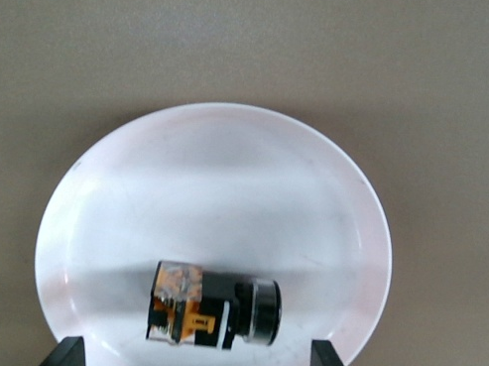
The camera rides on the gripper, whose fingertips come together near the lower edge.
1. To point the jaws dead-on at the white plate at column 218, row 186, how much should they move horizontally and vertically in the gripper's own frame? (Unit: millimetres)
right: 7 millimetres; up: 66 millimetres
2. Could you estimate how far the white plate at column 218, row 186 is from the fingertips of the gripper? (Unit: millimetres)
81 millimetres
